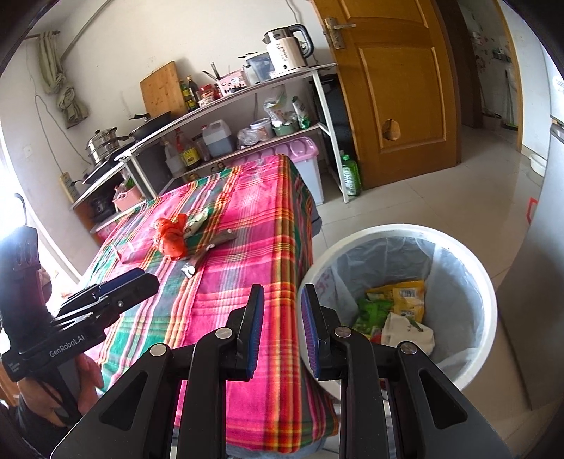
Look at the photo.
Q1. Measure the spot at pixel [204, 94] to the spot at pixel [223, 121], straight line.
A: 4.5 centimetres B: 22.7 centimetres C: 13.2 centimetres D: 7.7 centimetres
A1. B

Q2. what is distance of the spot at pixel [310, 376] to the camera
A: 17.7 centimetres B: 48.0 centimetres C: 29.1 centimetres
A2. A

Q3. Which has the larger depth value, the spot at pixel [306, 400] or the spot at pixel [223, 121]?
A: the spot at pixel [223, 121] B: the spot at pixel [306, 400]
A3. A

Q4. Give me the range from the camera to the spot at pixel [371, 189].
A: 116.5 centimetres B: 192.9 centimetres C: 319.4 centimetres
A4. A

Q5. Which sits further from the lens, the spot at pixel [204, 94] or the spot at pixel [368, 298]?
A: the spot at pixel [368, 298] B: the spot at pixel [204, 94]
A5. B

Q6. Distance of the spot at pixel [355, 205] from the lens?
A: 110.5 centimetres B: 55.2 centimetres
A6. A

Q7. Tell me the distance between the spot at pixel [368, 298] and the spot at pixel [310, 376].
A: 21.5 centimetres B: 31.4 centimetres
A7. A

